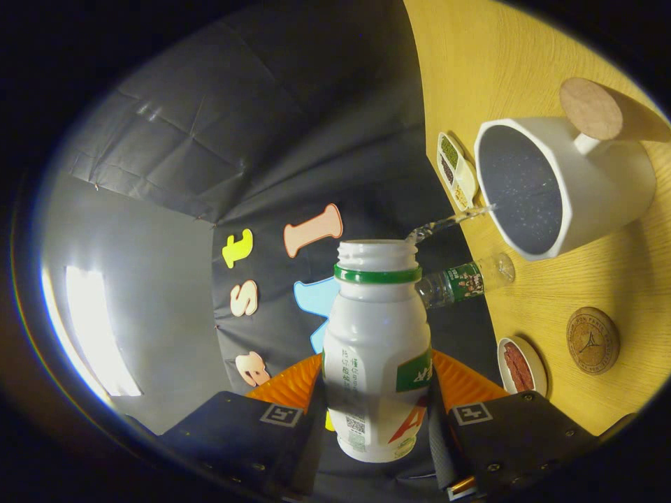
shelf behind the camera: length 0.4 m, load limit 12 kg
Q: Can you tell how far pixel (449, 321) is from the camera?
A: 0.609 metres from the camera.
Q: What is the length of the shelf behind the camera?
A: 0.4 m
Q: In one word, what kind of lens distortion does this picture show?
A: Fisheye
Q: Say whether the small plastic bottle at (466, 281) is located less than 0.2 metres from the camera that shot this.
A: no
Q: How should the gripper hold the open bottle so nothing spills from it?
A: Keep it upright, grip gently
Q: How far away from the viewer does the white bottle at (377, 356) sit?
A: Roughly 0.085 metres from the viewpoint.
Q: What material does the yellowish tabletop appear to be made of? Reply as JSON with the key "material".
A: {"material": "wood"}
